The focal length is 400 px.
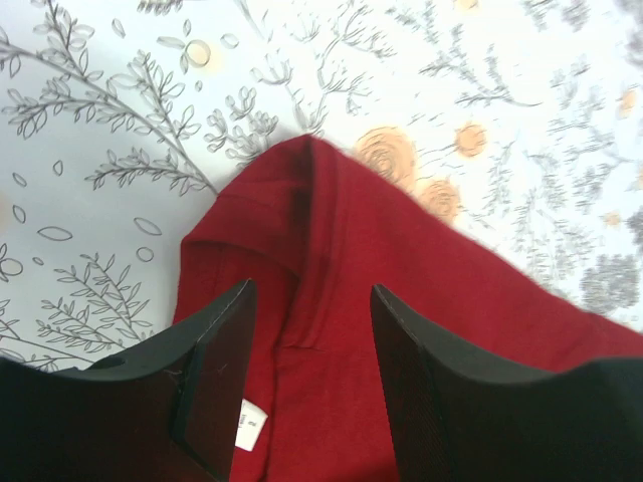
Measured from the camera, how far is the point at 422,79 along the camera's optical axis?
218 millimetres

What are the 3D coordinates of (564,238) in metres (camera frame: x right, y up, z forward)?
(0.192, 0.005, 0.298)

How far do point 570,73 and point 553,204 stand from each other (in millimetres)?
89

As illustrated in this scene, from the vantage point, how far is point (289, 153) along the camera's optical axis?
18.9cm

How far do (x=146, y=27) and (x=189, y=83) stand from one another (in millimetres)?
26

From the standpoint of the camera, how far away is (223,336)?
99 millimetres

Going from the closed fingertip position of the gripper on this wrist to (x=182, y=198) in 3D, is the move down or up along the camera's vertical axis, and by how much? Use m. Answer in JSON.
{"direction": "up", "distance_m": 0.039}

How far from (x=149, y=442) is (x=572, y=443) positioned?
0.181 feet

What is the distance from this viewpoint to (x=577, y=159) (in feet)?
0.935

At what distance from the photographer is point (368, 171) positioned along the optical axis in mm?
204

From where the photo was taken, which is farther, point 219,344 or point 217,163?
point 217,163

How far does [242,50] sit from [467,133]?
0.464 ft

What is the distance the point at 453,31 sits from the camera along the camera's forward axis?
21.9 centimetres

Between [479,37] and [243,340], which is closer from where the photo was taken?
[243,340]

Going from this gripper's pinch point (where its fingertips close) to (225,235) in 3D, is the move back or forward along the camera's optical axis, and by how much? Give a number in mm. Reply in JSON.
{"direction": "forward", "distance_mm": 36}

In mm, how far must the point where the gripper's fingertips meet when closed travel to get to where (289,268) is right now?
49

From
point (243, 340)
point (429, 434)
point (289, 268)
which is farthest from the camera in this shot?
point (289, 268)

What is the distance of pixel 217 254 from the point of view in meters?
0.190

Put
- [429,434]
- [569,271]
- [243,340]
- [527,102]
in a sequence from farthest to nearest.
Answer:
[569,271]
[527,102]
[243,340]
[429,434]

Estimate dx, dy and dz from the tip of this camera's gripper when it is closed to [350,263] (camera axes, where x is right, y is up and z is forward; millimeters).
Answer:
(20, 8, 52)

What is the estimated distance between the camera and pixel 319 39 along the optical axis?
0.190m

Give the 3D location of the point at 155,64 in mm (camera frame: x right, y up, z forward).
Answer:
(-66, 76, 164)

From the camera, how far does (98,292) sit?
0.572ft

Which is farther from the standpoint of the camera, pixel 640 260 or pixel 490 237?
pixel 640 260

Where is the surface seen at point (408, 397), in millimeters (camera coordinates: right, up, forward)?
(21, -33, 85)

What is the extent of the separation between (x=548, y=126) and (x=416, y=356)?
253 mm

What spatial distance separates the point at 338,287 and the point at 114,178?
115mm
